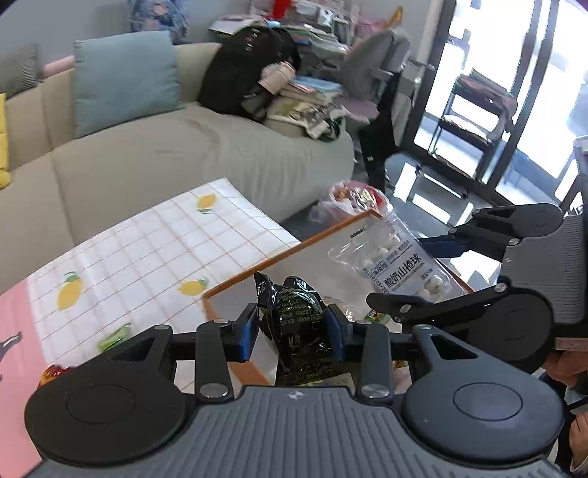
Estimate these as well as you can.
What's the depth to the spot at pixel (x=315, y=262)?

39.7 cm.

What's the depth to the spot at pixel (x=213, y=89)?

91.3 cm.

What's the depth to the spot at pixel (x=411, y=162)?

200.4 cm.

What's the depth to the spot at pixel (x=266, y=131)?

88.1 cm.

What's the depth to the spot at pixel (x=438, y=179)?

188.5 cm.

What's the depth to the spot at pixel (x=185, y=237)?

47.7 cm.

Let me know whether the spot at pixel (x=498, y=306) is farther from the camera than 5 cm. Write 1 for yes and 0 for no.

1

